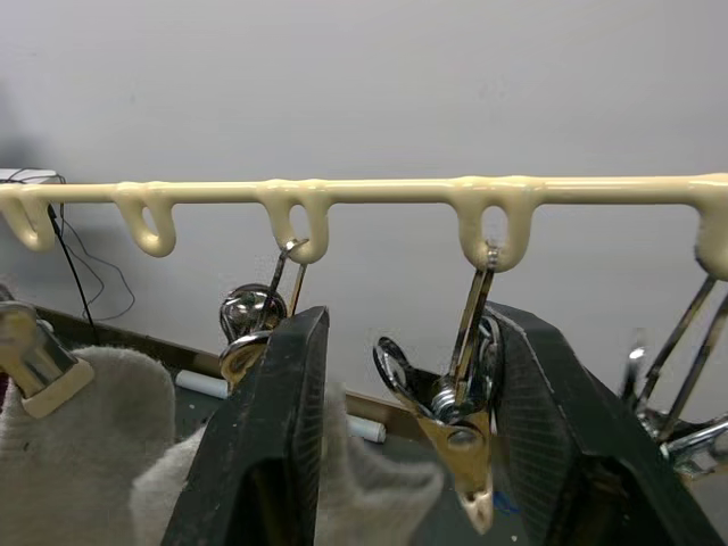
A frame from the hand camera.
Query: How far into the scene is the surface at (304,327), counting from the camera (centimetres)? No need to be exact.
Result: Relative to the camera, the surface at (304,327) sits at a depth of 8 centimetres.
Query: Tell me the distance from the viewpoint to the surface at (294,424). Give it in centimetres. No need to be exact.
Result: The camera is separated from the surface at (294,424) by 6 centimetres.
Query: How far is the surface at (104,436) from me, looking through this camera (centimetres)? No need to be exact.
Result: Along the camera's viewing axis, the surface at (104,436) is 15 centimetres out.
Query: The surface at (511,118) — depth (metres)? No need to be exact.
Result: The distance between the lens and the surface at (511,118) is 0.65 metres.
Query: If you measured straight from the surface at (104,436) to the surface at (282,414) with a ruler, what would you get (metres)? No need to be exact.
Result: The Euclidean distance from the surface at (104,436) to the surface at (282,414) measures 0.12 metres.
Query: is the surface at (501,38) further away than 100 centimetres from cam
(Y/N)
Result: N.
